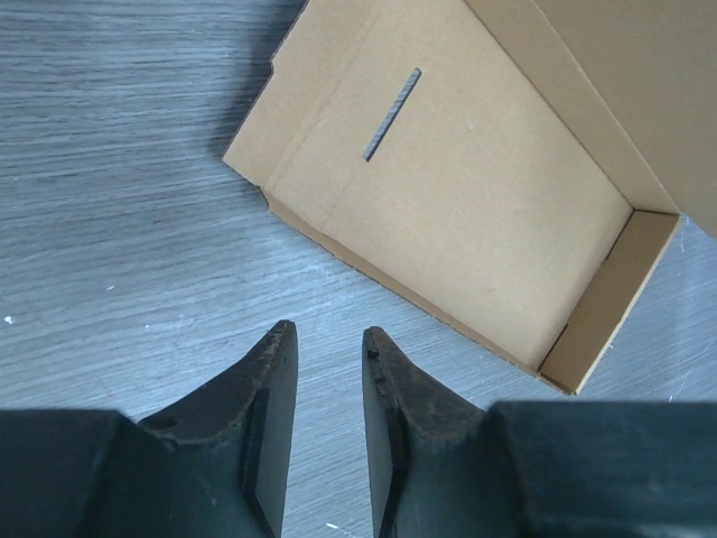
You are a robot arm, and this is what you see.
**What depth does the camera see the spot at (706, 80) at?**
It's roughly 20.1 centimetres from the lens.

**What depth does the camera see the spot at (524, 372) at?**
It's roughly 32.4 centimetres from the lens.

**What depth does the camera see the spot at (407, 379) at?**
It's roughly 9.5 centimetres from the lens.

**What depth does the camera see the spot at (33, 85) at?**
It's roughly 15.9 centimetres from the lens.

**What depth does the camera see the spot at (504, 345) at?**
It's roughly 30.9 centimetres from the lens.

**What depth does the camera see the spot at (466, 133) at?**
It's roughly 25.1 centimetres from the lens.

